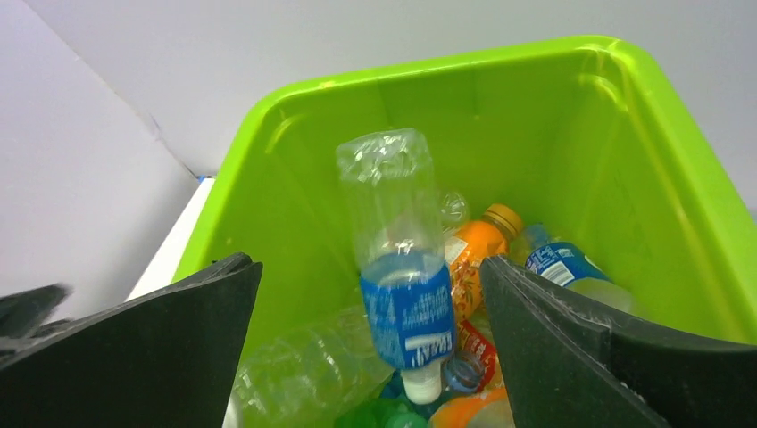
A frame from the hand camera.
I need to move sideways to line up with the cap at (497, 213), and the move is 12.6 cm right.
The gap between the jaw tips and the plastic bottle at (385, 162) is about 17.5 cm.
In the left-right direction, the tall lime-green plastic bin at (555, 124) is displaced from the claw by 15.2 cm right.
Depth-wise, along the approach, the tall lime-green plastic bin at (555, 124) lies in front of the fingers by 17.8 cm.
The cap at (497, 213) has a depth from the camera of 39.1 cm.
